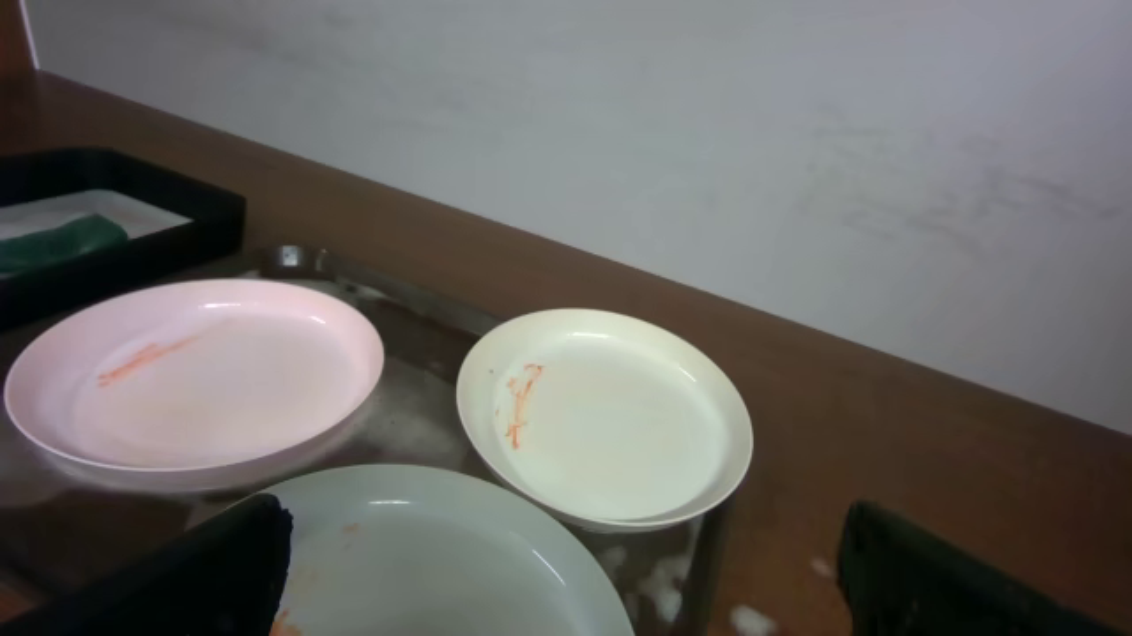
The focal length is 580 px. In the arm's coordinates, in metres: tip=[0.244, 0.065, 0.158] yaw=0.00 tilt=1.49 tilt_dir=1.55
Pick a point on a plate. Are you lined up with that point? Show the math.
Plate: at (604, 412)
Going straight down, the gripper lands: below the image
Error right in the image: about 0.061 m
Error up in the image: about 0.244 m
Image right, in the arm's axes = (cos(yaw), sin(yaw)) = (cos(0.00), sin(0.00)) = (1.000, 0.000)
Image up, in the arm's axes = (-sin(yaw), cos(yaw)) = (0.000, 1.000)
Move = error right * image right + error up * image up = 0.061 * (1.000, 0.000) + 0.244 * (0.000, 1.000) = (0.061, 0.244) m
Goal = tip + move = (0.244, 0.065) + (0.061, 0.244) = (0.305, 0.309) m
Distance to move = sqrt(0.061^2 + 0.244^2) = 0.252 m
Lined up (within 0.02 m)? 0.252 >= 0.02, so no
